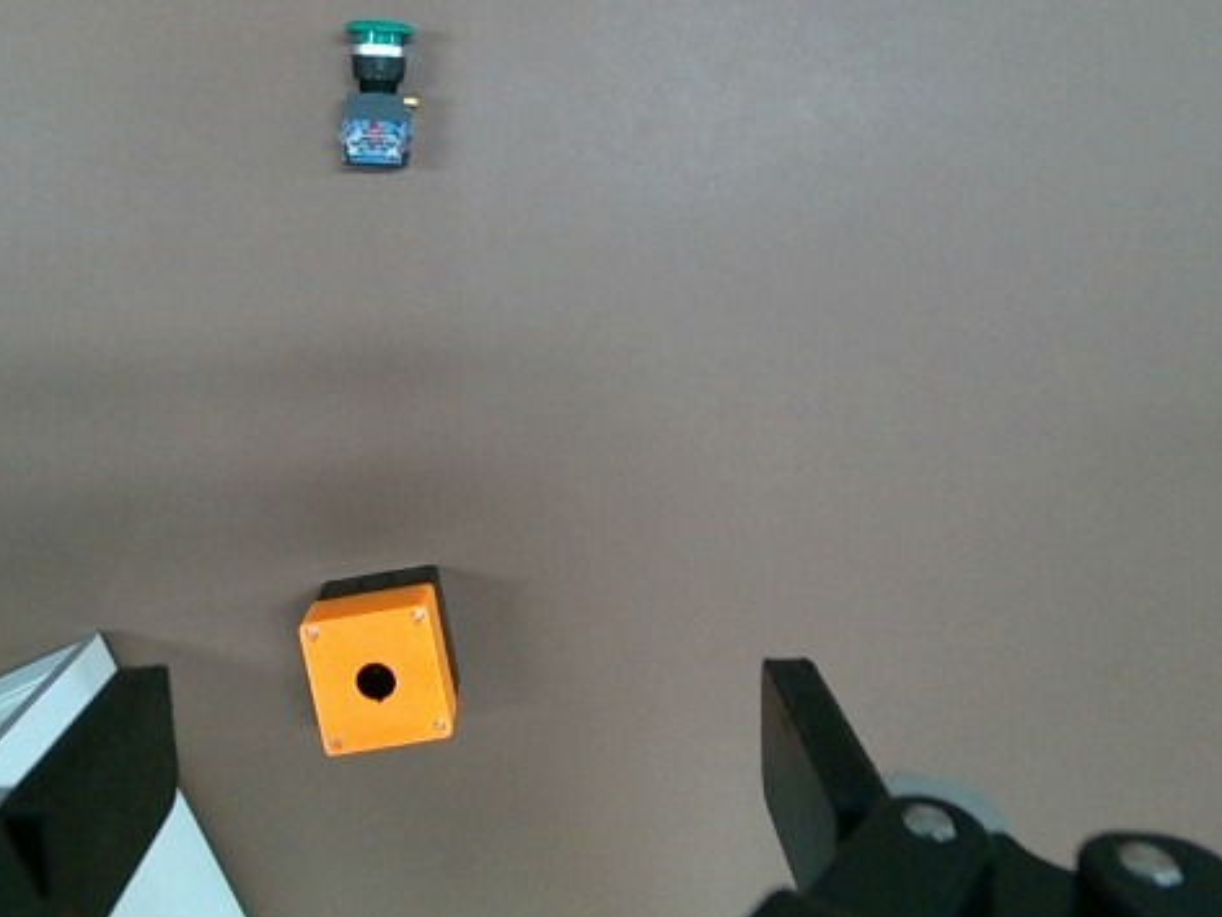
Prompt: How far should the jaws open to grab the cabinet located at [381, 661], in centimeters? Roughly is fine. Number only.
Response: 8

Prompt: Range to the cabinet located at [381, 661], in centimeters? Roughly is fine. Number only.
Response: 55

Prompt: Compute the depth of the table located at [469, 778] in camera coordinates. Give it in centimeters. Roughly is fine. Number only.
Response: 62

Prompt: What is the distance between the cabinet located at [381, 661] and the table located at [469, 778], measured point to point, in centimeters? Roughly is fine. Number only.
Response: 13

